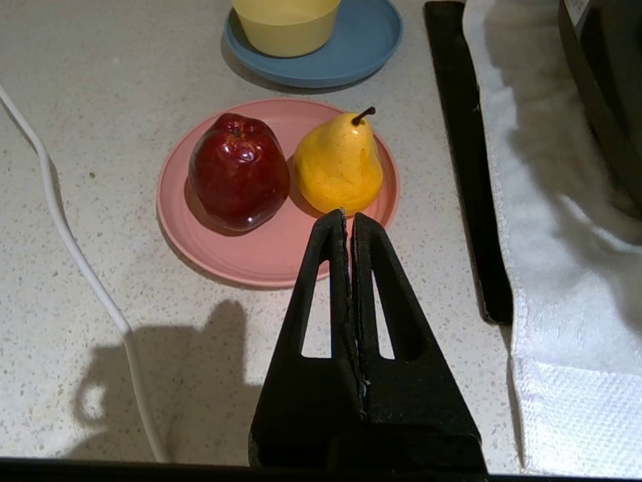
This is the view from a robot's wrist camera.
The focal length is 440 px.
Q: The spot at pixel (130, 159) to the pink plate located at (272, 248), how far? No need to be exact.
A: 17 cm.
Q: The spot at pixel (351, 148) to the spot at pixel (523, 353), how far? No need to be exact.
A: 19 cm.
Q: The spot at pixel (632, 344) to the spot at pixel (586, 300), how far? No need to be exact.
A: 4 cm.
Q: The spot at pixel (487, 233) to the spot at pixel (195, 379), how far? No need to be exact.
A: 26 cm.
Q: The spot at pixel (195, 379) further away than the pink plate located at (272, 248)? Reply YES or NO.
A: NO.
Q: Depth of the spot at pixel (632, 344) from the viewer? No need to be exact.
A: 31 cm.
